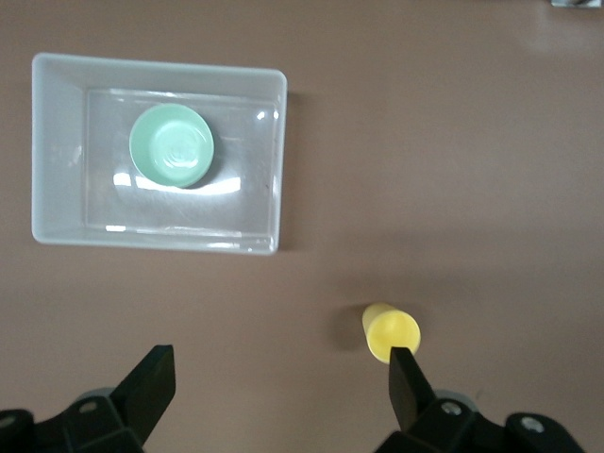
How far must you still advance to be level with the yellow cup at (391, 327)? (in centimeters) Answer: 35 cm
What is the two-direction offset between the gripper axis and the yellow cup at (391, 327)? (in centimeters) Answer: 13 cm to the right; 11 cm down
